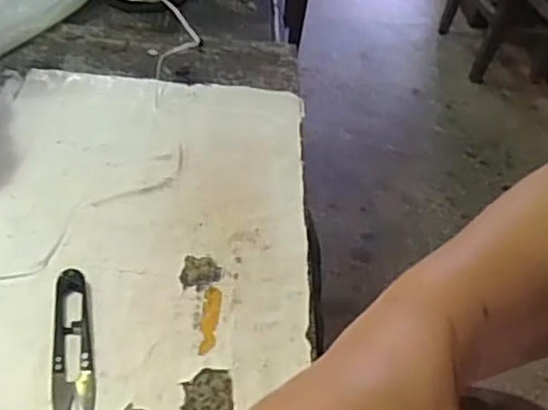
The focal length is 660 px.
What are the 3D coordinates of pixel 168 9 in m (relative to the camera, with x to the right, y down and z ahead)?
(-0.110, -0.206, 0.678)

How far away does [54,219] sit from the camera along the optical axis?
1.431 ft

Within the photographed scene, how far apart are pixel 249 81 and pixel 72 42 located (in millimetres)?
177

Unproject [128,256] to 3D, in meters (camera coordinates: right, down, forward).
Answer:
(-0.094, 0.033, 0.421)

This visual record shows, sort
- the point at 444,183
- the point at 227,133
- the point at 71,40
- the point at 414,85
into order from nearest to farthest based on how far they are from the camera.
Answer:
the point at 227,133
the point at 71,40
the point at 444,183
the point at 414,85

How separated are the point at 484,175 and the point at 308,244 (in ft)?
4.70

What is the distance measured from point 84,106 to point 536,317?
0.37 metres

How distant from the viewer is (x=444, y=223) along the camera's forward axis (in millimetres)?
1638

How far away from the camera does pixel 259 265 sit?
0.43 metres

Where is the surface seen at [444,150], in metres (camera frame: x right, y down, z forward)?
(0.458, -0.152, 1.901)

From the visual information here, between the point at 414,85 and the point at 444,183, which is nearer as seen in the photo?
the point at 444,183

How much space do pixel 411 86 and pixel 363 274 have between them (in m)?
0.88

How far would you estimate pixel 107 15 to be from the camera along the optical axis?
670mm

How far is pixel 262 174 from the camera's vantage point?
0.51 metres

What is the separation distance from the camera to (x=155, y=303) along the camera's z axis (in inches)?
15.62

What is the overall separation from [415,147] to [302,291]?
1557 millimetres

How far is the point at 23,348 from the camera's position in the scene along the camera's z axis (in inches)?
14.02

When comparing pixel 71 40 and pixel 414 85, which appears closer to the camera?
pixel 71 40

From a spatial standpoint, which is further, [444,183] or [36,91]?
[444,183]

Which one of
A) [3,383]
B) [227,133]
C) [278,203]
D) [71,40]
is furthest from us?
[71,40]

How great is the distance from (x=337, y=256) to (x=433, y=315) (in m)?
1.24

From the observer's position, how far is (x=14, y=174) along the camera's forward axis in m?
0.46

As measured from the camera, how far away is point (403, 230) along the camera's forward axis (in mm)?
1604
